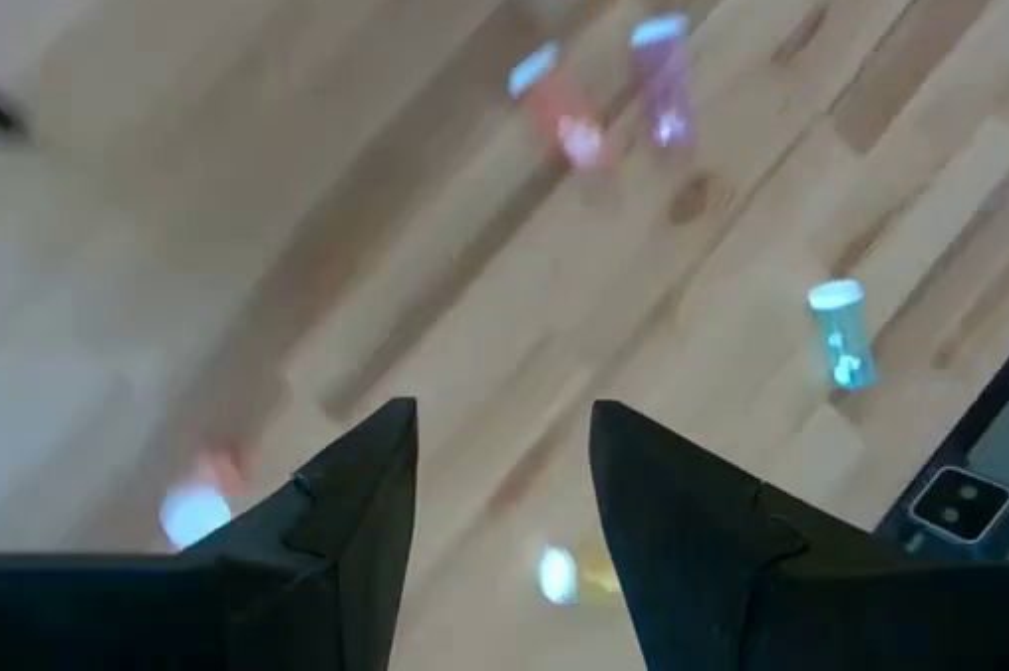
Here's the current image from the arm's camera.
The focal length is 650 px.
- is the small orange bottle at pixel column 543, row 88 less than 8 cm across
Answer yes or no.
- yes
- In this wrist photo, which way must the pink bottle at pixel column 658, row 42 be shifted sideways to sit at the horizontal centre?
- left
